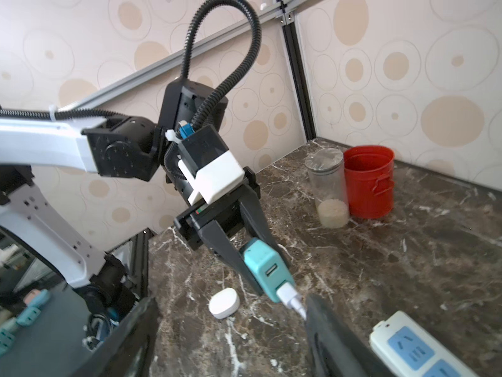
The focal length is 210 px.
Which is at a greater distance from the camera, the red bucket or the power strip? The red bucket
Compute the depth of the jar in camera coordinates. About 39.6 centimetres
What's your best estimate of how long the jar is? About 16.2 centimetres
